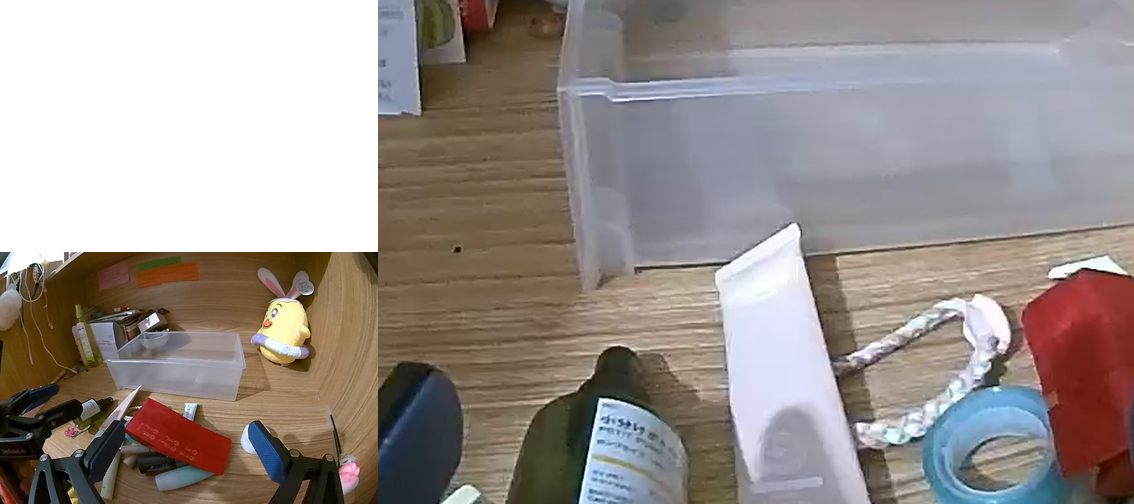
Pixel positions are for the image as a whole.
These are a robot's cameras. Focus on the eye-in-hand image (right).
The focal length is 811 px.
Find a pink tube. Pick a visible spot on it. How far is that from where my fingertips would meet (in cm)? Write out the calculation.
Where the fingertips would meet: at (796, 357), depth ≈ 13.1 cm
Pink tube: at (792, 448), depth ≈ 20.1 cm
Forward = object depth − fingertip depth = 20.1 − 13.1 = 7.0 cm
Right of the fingertips ≈ -0.1 cm
Down from the fingertips ≈ 4.4 cm
Total distance = √(forward² + right² + down²) = √(7.0² + (-0.1)² + 4.4²) = 8.3 cm
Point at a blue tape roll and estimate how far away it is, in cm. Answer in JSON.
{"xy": [995, 461], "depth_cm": 20.5}
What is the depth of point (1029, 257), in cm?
28.7
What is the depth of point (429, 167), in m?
0.30
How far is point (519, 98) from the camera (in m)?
0.35
